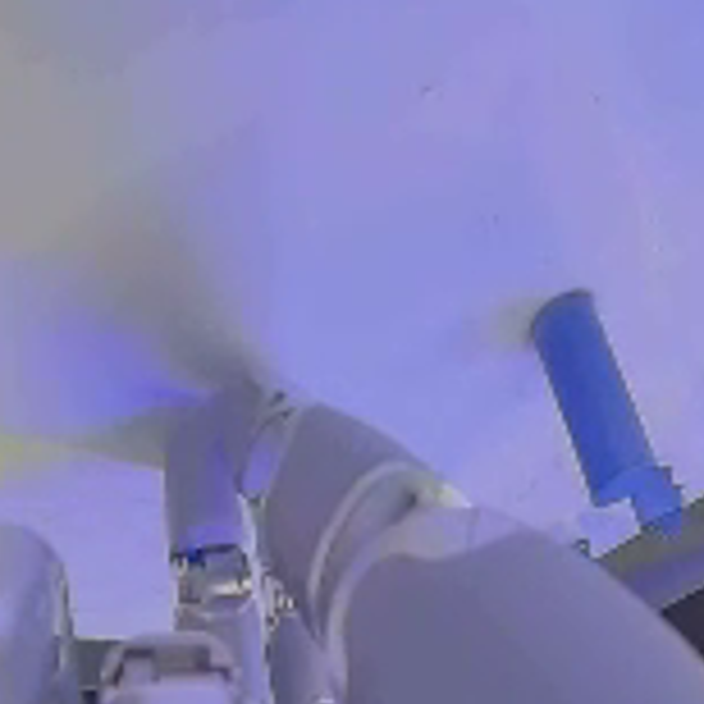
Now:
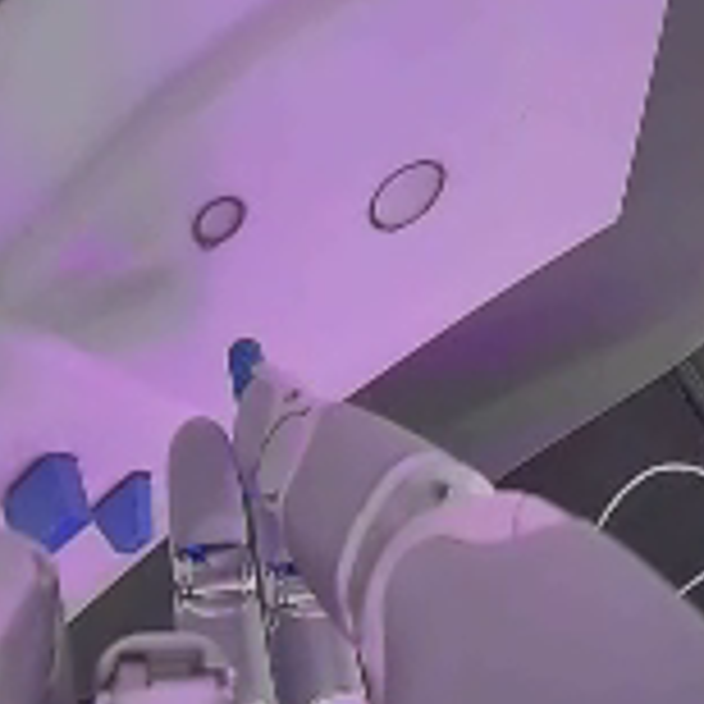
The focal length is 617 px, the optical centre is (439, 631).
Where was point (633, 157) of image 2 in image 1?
out of view
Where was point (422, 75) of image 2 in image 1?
out of view
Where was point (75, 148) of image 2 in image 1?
out of view
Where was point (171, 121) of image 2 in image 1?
out of view
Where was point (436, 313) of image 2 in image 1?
out of view
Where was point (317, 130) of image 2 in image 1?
out of view
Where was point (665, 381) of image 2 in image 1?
out of view
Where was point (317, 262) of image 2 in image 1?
out of view
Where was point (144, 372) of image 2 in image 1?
out of view
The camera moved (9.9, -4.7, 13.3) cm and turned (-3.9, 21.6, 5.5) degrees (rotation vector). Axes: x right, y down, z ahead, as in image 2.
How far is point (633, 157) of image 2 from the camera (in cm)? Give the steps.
In image 1: out of view, so can't triangulate
Depth by eye ≈ 19.1 cm
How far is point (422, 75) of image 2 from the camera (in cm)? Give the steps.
In image 1: out of view, so can't triangulate
Depth by eye ≈ 11.3 cm
